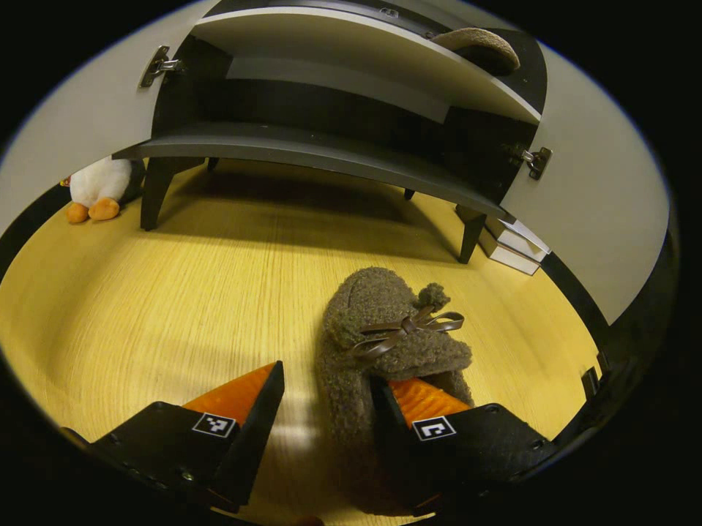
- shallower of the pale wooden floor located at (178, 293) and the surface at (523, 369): The pale wooden floor located at (178, 293)
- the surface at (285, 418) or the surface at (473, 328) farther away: The surface at (473, 328)
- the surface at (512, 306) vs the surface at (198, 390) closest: The surface at (198, 390)
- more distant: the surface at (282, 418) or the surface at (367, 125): The surface at (367, 125)
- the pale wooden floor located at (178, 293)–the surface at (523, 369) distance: 356 millimeters
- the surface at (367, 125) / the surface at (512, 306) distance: 443 millimeters
